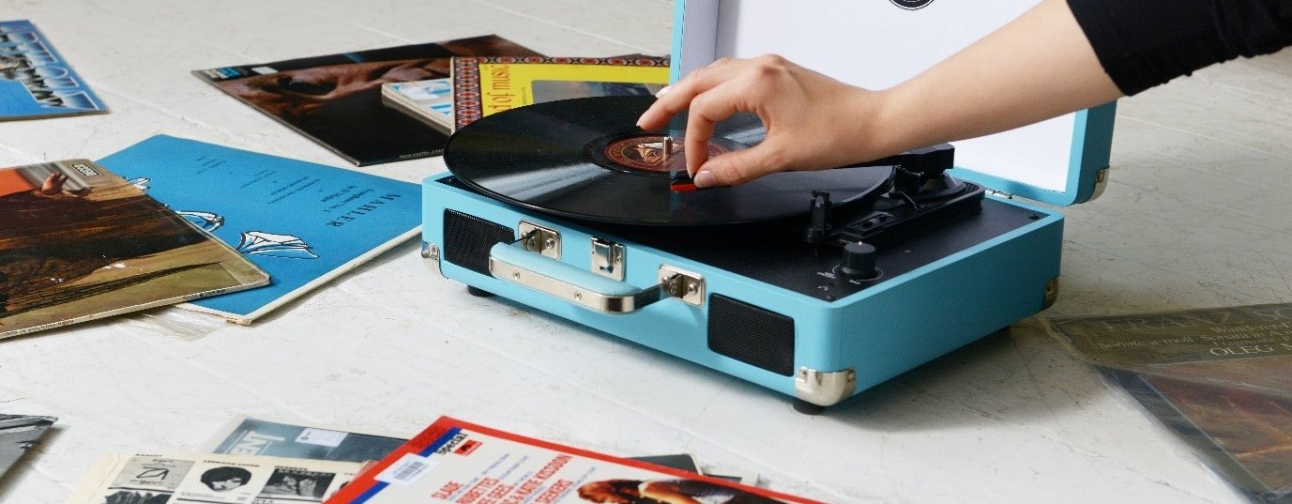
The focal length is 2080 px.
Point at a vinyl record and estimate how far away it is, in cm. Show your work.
Location: (627, 165)
Endpoints: (448, 146), (874, 189)
Size in pixels = sqrt((874 - 448)**2 + (189 - 146)**2) = 428 px
True size ~ 26.7 cm
Depth = focal length * true size / size in pixels = 2080 * 26.7 / 428 = 129.8 cm
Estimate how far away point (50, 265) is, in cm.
137.6
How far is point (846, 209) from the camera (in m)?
1.265
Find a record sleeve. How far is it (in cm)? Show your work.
Location: (352, 95)
Endpoints: (194, 74), (535, 53)
Size in pixels = sqrt((535 - 194)**2 + (74 - 53)**2) = 342 px
True size ~ 29.9 cm
Depth = focal length * true size / size in pixels = 2080 * 29.9 / 342 = 181.8 cm
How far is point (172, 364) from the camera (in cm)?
127.0
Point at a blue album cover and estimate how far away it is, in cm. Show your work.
Location: (273, 212)
Endpoints: (102, 163), (412, 236)
Size in pixels = sqrt((412 - 102)**2 + (236 - 163)**2) = 318 px
True size ~ 23.1 cm
Depth = focal length * true size / size in pixels = 2080 * 23.1 / 318 = 151.1 cm
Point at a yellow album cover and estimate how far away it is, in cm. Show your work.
Location: (548, 82)
Endpoints: (455, 89), (667, 71)
Size in pixels = sqrt((667 - 455)**2 + (89 - 71)**2) = 213 px
True size ~ 18.8 cm
Depth = focal length * true size / size in pixels = 2080 * 18.8 / 213 = 183.6 cm
